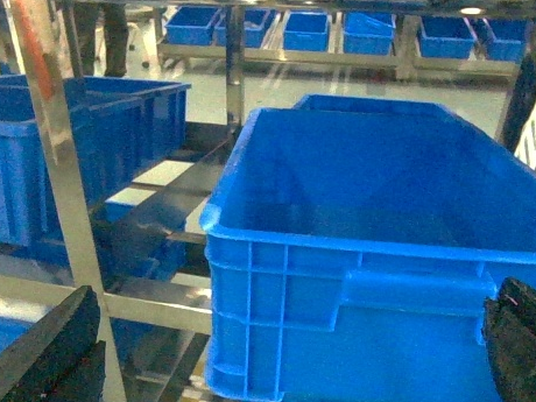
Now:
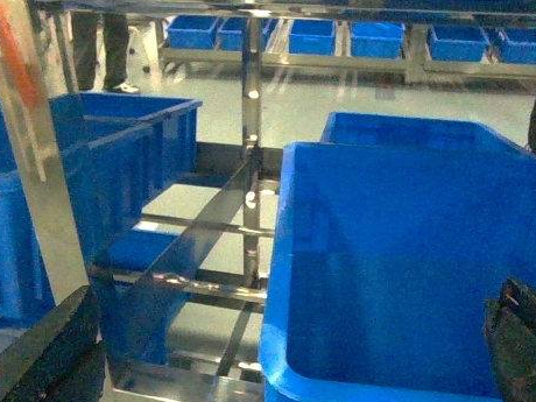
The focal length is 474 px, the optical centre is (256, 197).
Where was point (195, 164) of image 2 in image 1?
[183, 140]
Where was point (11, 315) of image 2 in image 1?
[22, 243]
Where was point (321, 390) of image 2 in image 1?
[237, 234]
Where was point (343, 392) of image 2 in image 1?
[252, 235]
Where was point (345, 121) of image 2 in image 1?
[319, 102]
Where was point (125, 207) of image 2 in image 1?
[118, 169]
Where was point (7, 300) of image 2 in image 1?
[19, 229]
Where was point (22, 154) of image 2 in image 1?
[36, 92]
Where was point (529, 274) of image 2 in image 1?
[455, 218]
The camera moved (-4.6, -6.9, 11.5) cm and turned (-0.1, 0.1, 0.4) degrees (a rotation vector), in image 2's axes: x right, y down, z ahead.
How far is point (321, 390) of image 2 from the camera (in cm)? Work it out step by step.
Same point in image 1: (237, 234)
Lens distortion: small
Without the rotation = (237, 234) rotated by (0.1, -0.1, -0.4) degrees = (236, 233)
Parallax in y = 233 - 390 = -157 px
Pixels from centre = 233 - 197 = 36 px
Depth = (focal length · move down - pixels from centre · move ahead) / parallax = (474 · (-6.9) - 36 · 11.5) / (-157) = (-3270.6 - 414) / (-157) = -3684.6 / (-157) = 23.5 cm
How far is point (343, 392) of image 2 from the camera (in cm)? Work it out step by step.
Same point in image 1: (252, 235)
Lens distortion: small
Without the rotation = (252, 235) rotated by (0.1, -0.1, -0.4) degrees = (251, 234)
Parallax in y = 234 - 392 = -158 px
Pixels from centre = 234 - 197 = 37 px
Depth = (focal length · move down - pixels from centre · move ahead) / parallax = (474 · (-6.9) - 37 · 11.5) / (-158) = (-3270.6 - 425.5) / (-158) = -3696.1 / (-158) = 23.4 cm
